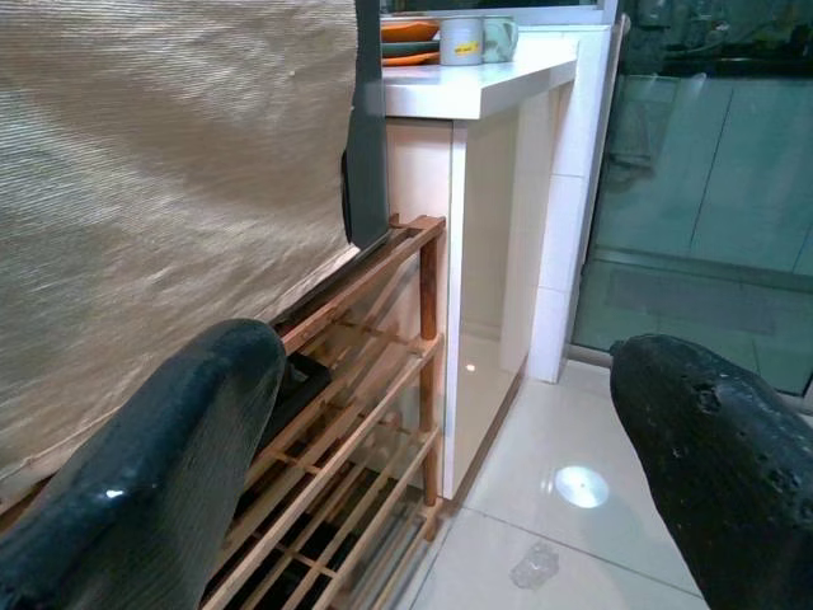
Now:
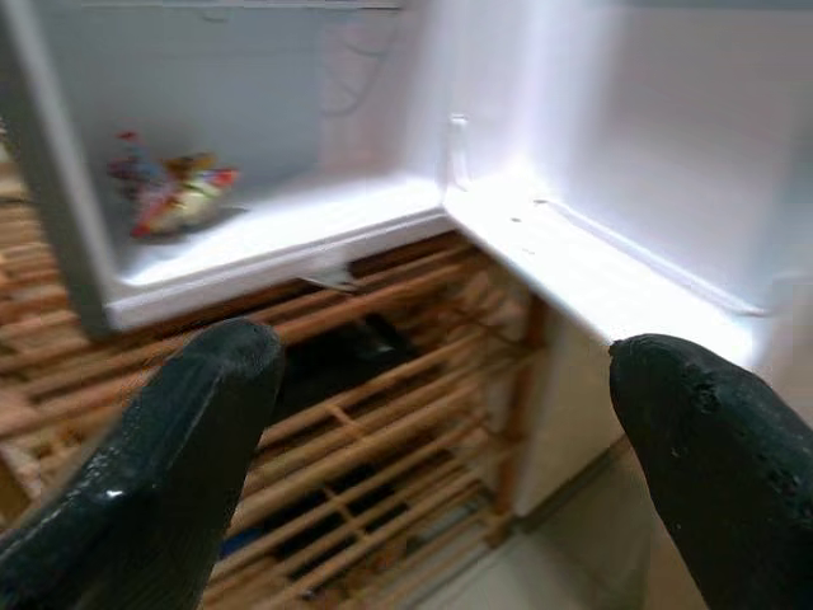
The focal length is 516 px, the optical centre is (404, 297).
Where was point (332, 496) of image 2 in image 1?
[284, 550]
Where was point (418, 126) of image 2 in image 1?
hidden
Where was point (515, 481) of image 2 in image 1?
[439, 469]
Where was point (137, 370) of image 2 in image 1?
hidden
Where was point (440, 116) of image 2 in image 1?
hidden
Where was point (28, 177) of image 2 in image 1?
out of view
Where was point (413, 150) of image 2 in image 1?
hidden
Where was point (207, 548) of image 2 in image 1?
on the gripper
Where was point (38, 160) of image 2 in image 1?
out of view
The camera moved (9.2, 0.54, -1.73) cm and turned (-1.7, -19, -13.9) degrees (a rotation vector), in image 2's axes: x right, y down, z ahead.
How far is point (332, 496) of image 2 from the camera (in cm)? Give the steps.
In image 1: (284, 550)
Lens distortion: small
Without the rotation = (284, 550) rotated by (1.7, 19, 13.9) degrees = (404, 508)
Parallax in x = 404 - 332 = 72 px
Pixels from centre = 404 - 404 = 0 px
Depth = (focal length × move right - pixels from centre × move ahead) / parallax = (516 × 9.2 - 0 × (-1.73)) / 72 = (4747.2 - 0) / 72 = 4747.2 / 72 = 65.9 cm
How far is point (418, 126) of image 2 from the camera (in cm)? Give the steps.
In image 1: hidden, so can't triangulate
Depth ≈ 59.9 cm
